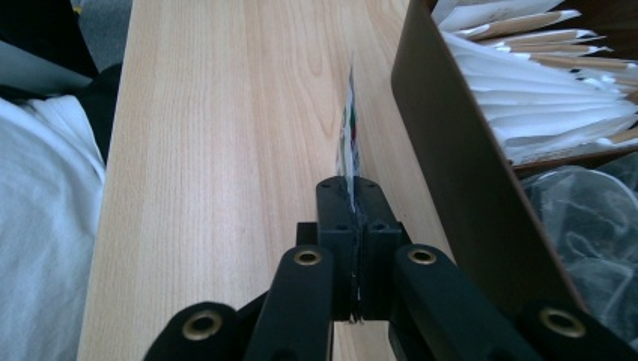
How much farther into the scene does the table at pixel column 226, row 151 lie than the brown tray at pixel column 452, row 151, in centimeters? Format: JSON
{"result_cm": 4.3}

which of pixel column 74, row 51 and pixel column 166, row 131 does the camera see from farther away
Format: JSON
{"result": "pixel column 74, row 51"}

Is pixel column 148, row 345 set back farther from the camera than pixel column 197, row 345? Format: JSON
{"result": true}

